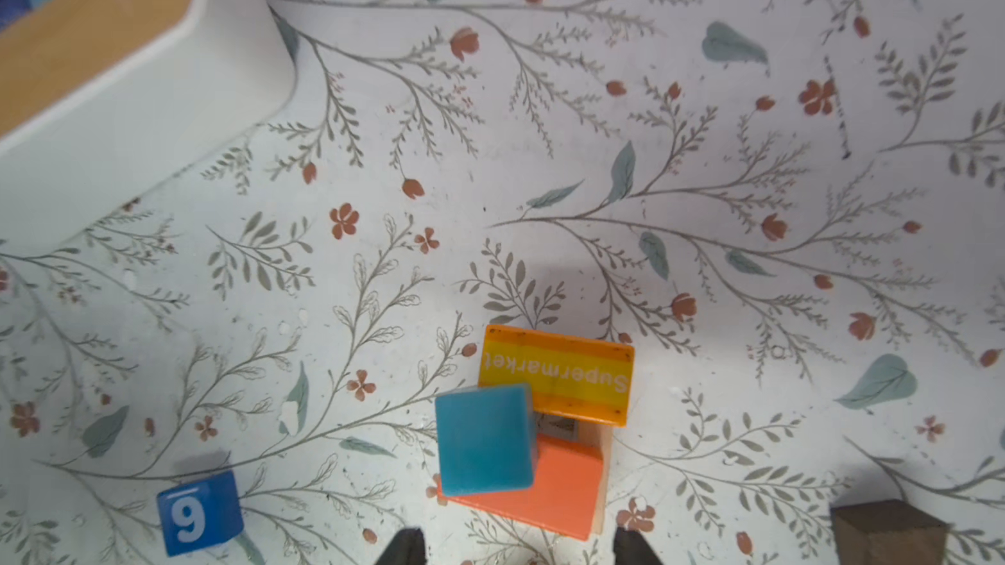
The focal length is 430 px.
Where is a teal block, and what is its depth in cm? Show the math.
Position in the image: (485, 437)
Edges: (438, 444), (536, 436)
Size in the image = √((536 - 438)² + (444 - 436)²) = 98 px
True size ≈ 3.2 cm
Distance from the camera = focal length · true size / size in the image = 430 · 3.2 / 98 = 14.0 cm
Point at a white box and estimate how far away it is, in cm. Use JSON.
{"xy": [106, 134], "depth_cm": 19.3}
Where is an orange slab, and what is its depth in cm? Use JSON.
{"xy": [547, 501], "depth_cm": 16.1}
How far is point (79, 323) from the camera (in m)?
0.235
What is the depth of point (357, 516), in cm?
21.3
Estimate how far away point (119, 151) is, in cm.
20.3
